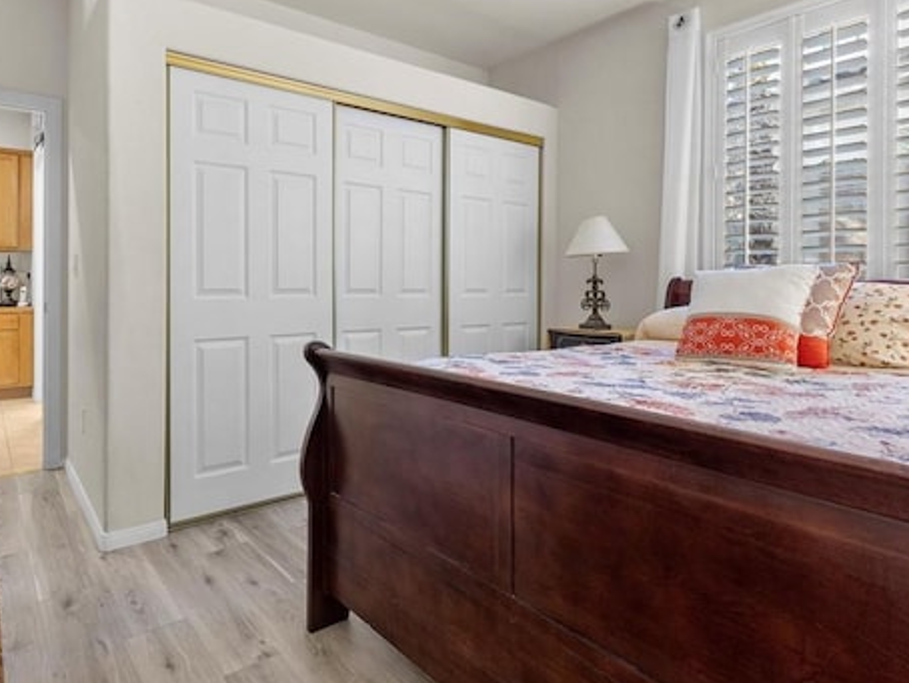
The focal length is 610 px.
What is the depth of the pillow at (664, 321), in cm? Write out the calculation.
Endpoints: (634, 338), (688, 308)
Actual size ~ 29.9 cm
Size in pixels = sqrt((688 - 634)**2 + (338 - 308)**2) = 62 px
Depth = focal length * actual size / size in pixels = 610 * 29.9 / 62 = 294.2 cm
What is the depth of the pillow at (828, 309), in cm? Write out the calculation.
Endpoints: (842, 262), (806, 367)
Actual size ~ 39.9 cm
Size in pixels = sqrt((842 - 806)**2 + (367 - 262)**2) = 111 px
Depth = focal length * actual size / size in pixels = 610 * 39.9 / 111 = 219.3 cm
